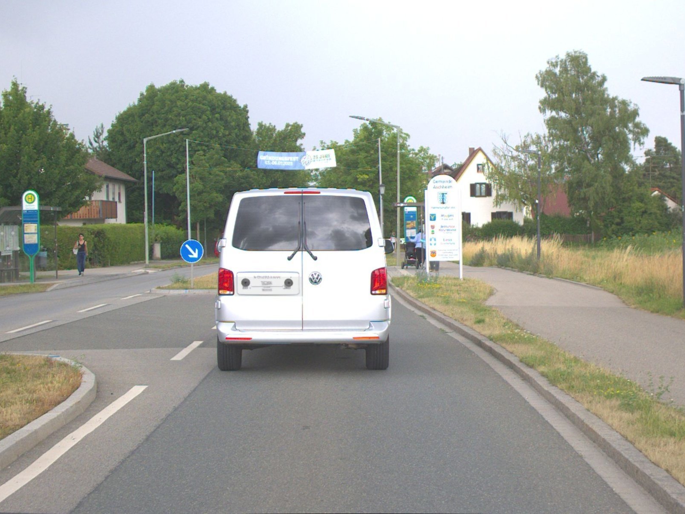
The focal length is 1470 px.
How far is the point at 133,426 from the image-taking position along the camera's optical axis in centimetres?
1157

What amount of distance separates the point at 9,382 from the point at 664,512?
7.99 m

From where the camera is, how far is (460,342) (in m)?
20.1

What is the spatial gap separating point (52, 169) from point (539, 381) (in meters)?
40.7

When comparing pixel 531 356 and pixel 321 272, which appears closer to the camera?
pixel 321 272

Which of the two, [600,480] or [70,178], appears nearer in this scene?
[600,480]

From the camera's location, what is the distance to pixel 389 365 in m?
15.3

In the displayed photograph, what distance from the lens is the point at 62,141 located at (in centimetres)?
5578

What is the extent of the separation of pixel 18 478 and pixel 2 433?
5.17 ft

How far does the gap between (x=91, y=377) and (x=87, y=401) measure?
1.95 metres

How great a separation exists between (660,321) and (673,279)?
18.8 feet

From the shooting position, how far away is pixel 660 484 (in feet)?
27.6

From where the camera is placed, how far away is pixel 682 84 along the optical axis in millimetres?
25307

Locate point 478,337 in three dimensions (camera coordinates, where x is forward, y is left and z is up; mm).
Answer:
(20950, -1939, -1140)

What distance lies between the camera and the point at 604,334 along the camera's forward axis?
2119cm

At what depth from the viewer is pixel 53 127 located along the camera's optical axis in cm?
5398

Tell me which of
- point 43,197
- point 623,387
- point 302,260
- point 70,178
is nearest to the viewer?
point 623,387

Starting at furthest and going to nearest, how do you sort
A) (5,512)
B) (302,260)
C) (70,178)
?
1. (70,178)
2. (302,260)
3. (5,512)

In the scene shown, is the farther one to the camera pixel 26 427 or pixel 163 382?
pixel 163 382

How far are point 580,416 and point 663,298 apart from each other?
59.4 feet

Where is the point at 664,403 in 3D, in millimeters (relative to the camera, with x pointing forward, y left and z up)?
(11538, -2535, -1148)

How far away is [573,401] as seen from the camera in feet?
40.8

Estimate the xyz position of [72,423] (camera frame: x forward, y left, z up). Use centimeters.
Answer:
(1130, 208, -127)
